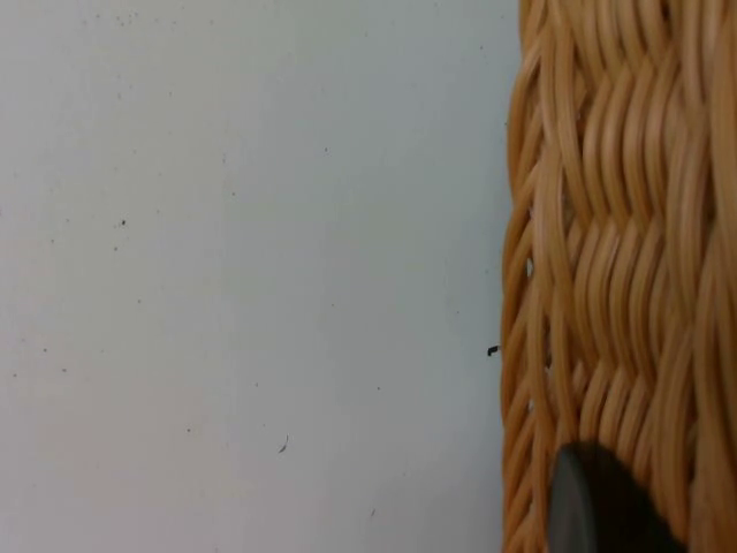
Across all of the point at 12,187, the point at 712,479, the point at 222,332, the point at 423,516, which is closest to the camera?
the point at 712,479

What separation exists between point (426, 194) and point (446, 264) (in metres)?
0.028

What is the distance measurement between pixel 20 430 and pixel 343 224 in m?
0.117

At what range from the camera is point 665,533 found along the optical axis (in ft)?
0.292

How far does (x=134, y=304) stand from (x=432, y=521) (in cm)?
14.4

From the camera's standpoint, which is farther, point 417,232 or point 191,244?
point 417,232

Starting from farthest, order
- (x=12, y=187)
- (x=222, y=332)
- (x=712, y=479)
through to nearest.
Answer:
(x=222, y=332) > (x=12, y=187) > (x=712, y=479)

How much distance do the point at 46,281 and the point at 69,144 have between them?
0.038 metres

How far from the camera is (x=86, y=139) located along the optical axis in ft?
0.647

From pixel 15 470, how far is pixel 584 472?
0.514 ft

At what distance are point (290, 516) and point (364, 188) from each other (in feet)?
0.379

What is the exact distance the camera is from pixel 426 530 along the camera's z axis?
274 mm

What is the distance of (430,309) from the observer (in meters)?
0.268

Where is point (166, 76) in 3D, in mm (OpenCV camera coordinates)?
(-60, -62, 208)

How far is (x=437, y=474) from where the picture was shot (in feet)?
0.902

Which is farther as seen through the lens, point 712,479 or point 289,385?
point 289,385

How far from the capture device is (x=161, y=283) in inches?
8.31

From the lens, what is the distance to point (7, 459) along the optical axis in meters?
0.191

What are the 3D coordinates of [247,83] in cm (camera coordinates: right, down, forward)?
(-3.9, -6.4, 22.2)

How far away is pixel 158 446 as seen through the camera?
8.41 inches

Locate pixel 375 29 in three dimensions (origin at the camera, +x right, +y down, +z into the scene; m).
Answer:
(0.001, -0.090, 0.247)

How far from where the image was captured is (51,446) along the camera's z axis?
7.76 inches

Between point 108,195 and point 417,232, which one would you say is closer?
point 108,195
